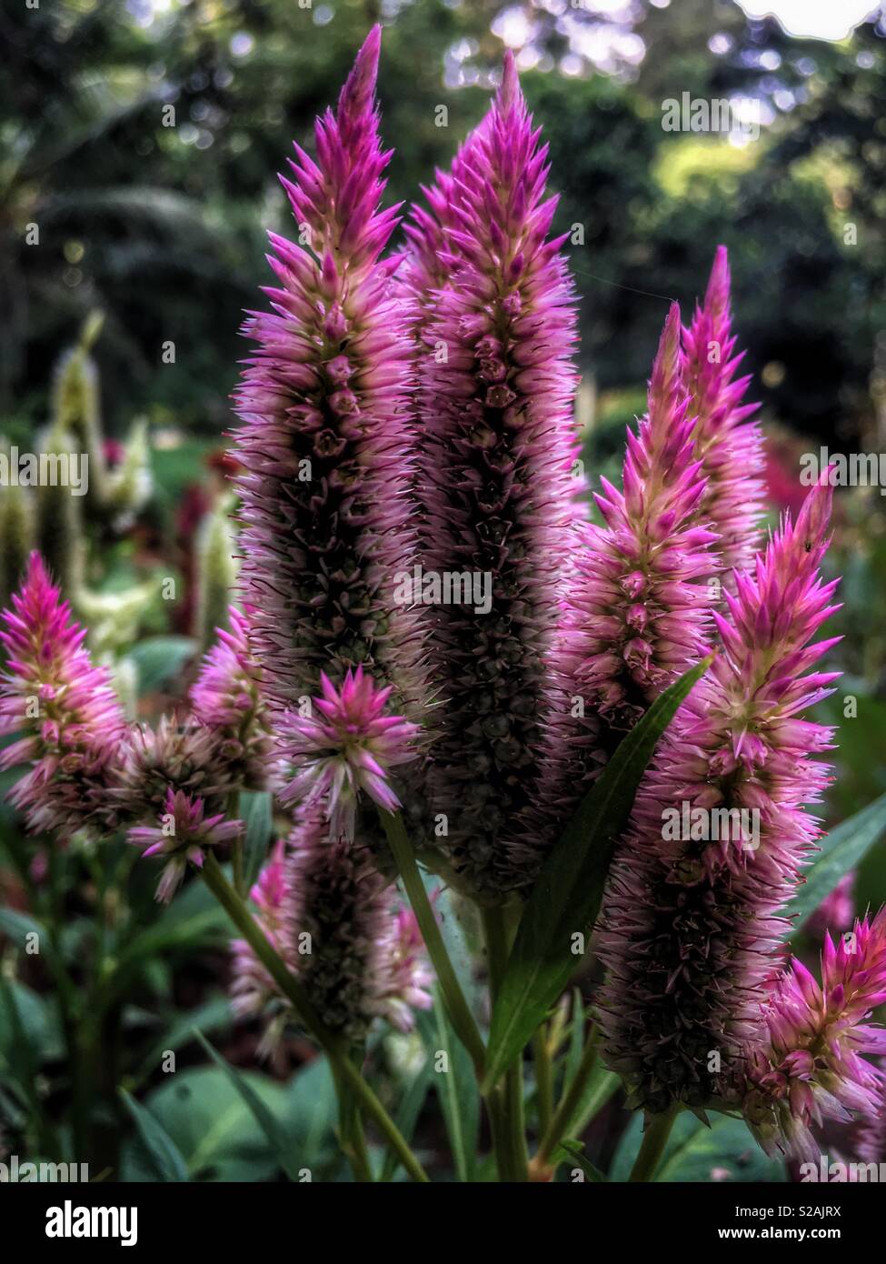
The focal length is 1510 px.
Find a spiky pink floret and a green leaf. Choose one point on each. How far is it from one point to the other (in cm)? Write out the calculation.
Spiky pink floret: pixel (494, 485), depth ≈ 17.3 cm
Green leaf: pixel (572, 888), depth ≈ 17.8 cm
Offset across the image ≈ 4.8 cm
Depth offset = 17.8 − 17.3 = 0.5 cm
Total distance = √(offset across the image² + depth offset²) = √(4.8² + 0.5²) = 4.8 cm
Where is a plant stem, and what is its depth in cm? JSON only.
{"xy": [307, 1014], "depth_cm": 20.7}
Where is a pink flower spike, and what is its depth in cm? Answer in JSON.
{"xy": [723, 425], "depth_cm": 19.2}
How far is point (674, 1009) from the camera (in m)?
0.17
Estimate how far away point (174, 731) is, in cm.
19.6
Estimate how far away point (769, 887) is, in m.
0.17
